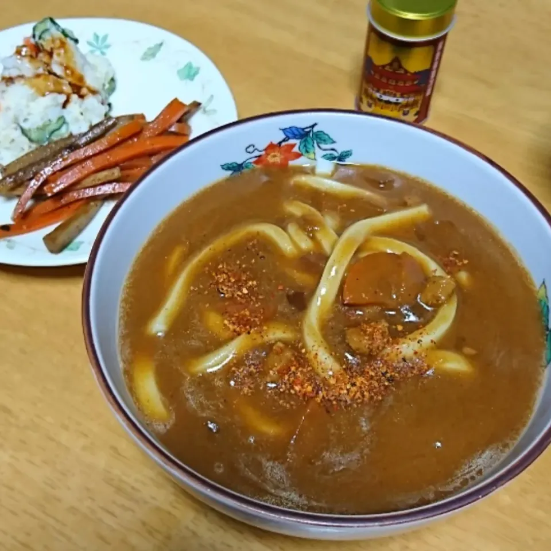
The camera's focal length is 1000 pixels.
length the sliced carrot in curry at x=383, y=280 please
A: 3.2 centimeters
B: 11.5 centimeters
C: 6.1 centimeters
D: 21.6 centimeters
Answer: A: 3.2 centimeters
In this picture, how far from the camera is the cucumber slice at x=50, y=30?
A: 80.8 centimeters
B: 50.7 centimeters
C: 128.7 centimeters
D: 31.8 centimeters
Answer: B: 50.7 centimeters
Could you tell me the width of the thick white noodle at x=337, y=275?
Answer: 0.8 centimeters.
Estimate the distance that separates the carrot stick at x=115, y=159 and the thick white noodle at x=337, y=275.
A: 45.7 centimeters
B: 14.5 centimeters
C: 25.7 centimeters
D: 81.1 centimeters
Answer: B: 14.5 centimeters
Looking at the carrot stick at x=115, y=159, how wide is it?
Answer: 0.8 centimeters.
